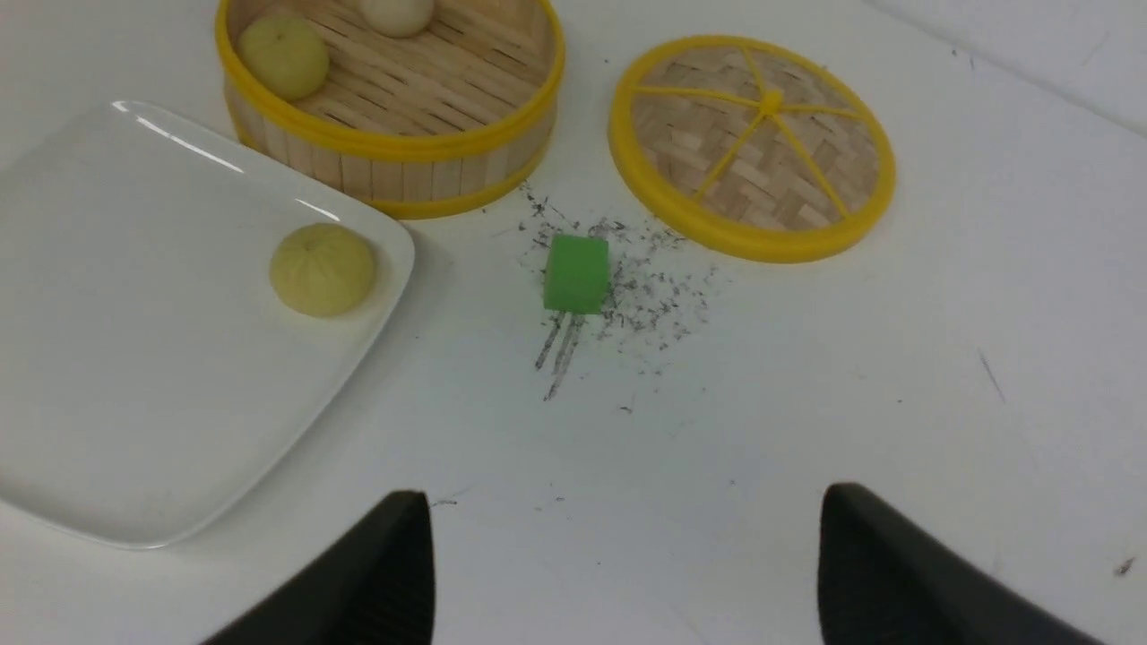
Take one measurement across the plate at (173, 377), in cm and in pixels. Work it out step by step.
Actual size ≈ 24.6 cm
Edge pixels: (60, 527), (242, 146)
Apparent size = √((242 − 60)² + (527 − 146)²) = 422 px
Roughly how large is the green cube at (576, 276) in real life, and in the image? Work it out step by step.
Actual size ≈ 4.7 cm
Edge pixels: (573, 313), (581, 237)
Apparent size = √((581 − 573)² + (313 − 237)²) = 76 px
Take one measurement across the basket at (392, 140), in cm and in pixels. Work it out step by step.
Actual size ≈ 20.6 cm
Edge pixels: (228, 109), (556, 109)
Apparent size = 556 − 228 = 328 px
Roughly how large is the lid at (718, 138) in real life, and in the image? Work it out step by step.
Actual size ≈ 21.3 cm
Edge pixels: (614, 104), (891, 196)
Apparent size = √((891 − 614)² + (196 − 104)²) = 292 px
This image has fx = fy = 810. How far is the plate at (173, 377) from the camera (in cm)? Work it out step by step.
Depth = focal length × actual size ÷ apparent size = 810 × 24.6 ÷ 422 = 47.2 cm
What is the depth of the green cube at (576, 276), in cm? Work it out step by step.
Depth = focal length × actual size ÷ apparent size = 810 × 4.7 ÷ 76 = 50.1 cm
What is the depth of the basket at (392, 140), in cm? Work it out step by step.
Depth = focal length × actual size ÷ apparent size = 810 × 20.6 ÷ 328 = 50.9 cm
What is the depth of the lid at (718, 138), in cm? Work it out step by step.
Depth = focal length × actual size ÷ apparent size = 810 × 21.3 ÷ 292 = 59.1 cm
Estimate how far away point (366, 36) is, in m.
0.577
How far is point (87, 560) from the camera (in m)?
0.382
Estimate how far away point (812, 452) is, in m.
0.485
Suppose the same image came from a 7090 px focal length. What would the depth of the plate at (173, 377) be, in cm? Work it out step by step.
Depth = focal length × actual size ÷ apparent size = 7090 × 24.6 ÷ 422 = 413.3 cm
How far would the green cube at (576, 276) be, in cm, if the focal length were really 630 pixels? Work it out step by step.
Depth = focal length × actual size ÷ apparent size = 630 × 4.7 ÷ 76 = 39.0 cm
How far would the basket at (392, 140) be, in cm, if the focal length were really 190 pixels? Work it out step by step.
Depth = focal length × actual size ÷ apparent size = 190 × 20.6 ÷ 328 = 11.9 cm
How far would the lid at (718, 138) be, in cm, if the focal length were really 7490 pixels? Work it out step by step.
Depth = focal length × actual size ÷ apparent size = 7490 × 21.3 ÷ 292 = 546.4 cm
